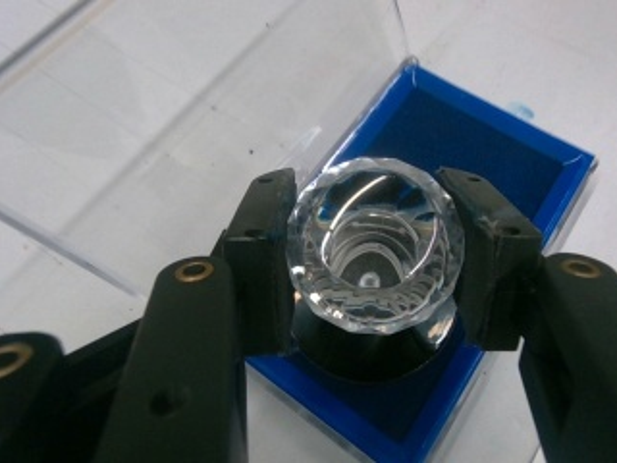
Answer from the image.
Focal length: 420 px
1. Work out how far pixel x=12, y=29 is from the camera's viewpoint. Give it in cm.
It's about 22.2 cm away.
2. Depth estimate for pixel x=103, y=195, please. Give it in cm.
18.2 cm, roughly.
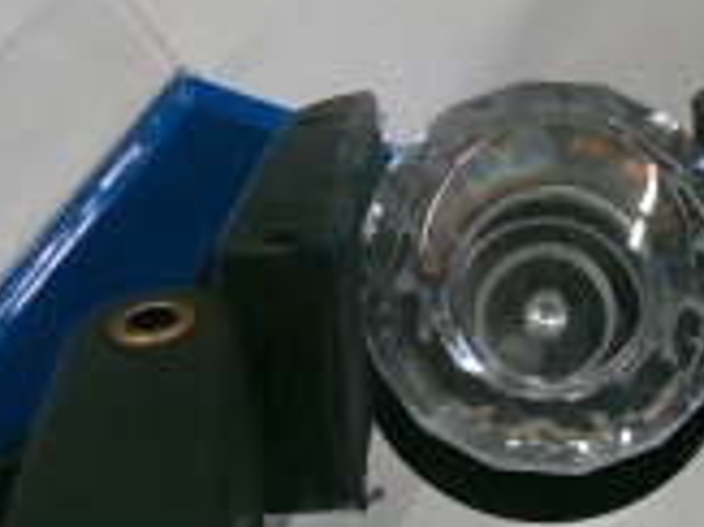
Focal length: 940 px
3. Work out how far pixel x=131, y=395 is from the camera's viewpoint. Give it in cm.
It's about 7.2 cm away.
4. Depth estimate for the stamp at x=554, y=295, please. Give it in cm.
9.2 cm, roughly.
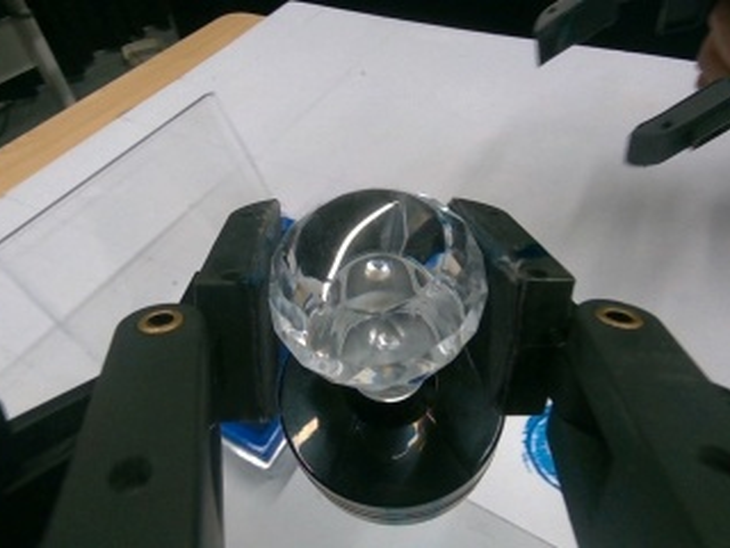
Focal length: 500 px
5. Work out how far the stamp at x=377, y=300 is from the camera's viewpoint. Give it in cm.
It's about 9.1 cm away.
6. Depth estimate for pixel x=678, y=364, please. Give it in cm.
6.9 cm, roughly.
